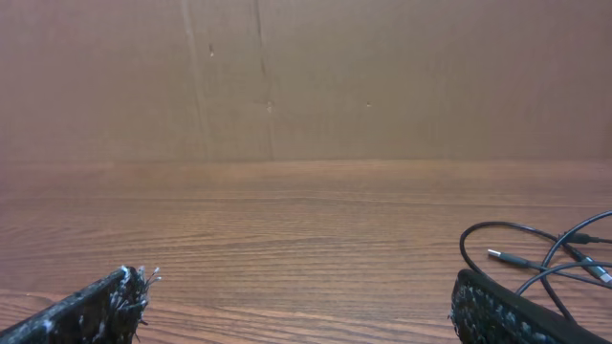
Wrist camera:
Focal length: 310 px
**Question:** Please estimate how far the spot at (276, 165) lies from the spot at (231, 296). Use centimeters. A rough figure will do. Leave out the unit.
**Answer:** 33

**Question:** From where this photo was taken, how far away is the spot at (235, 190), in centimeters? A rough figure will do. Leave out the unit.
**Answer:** 55

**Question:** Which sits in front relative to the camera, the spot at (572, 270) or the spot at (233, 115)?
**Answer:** spot at (572, 270)

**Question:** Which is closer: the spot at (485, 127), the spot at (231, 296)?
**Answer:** spot at (231, 296)

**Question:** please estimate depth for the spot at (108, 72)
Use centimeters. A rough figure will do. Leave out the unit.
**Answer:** 64

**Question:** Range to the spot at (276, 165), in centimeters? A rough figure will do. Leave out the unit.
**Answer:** 63

